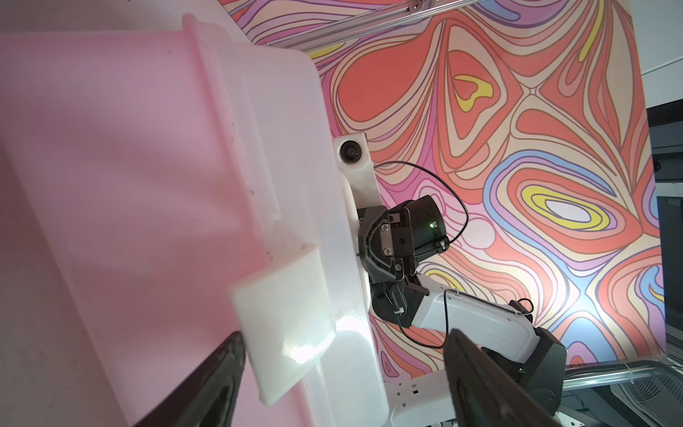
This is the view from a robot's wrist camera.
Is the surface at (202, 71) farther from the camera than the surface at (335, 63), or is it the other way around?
surface at (335, 63)
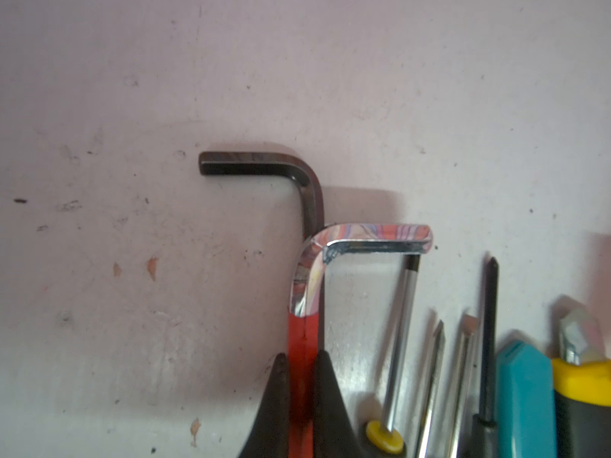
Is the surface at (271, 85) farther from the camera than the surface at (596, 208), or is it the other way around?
surface at (596, 208)
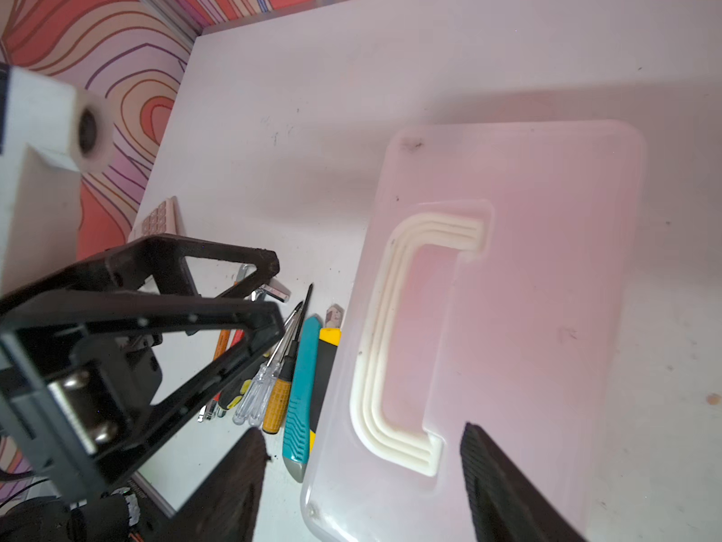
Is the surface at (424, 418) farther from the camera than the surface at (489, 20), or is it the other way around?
surface at (489, 20)
